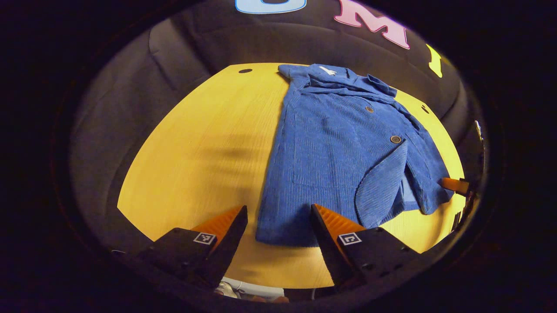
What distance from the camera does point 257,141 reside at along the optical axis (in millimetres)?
214

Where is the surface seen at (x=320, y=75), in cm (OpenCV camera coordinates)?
(11.5, -25.8, 29.7)

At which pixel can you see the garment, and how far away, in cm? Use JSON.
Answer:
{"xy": [343, 148], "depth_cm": 19.6}

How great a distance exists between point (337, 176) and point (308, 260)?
12.7cm

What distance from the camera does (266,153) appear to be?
20.1cm

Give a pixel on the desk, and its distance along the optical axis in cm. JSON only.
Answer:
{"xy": [196, 143], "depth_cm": 22.0}

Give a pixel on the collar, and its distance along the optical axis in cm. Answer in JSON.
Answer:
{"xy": [339, 78], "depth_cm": 29.9}

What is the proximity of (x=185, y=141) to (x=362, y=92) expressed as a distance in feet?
1.448

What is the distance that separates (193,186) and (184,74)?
764 mm

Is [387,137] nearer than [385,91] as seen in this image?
Yes

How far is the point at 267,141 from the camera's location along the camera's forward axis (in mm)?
215

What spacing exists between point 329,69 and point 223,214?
587mm

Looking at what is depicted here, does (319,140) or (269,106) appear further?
(269,106)

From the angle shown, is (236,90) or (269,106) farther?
(236,90)

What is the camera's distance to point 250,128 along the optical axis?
23.3 centimetres

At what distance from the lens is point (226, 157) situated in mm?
200

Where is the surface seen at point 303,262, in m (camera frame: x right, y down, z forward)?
(0.030, 0.134, 0.116)

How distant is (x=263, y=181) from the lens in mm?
176

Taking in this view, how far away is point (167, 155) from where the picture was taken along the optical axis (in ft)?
0.685

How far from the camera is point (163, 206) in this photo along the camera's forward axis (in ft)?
0.502
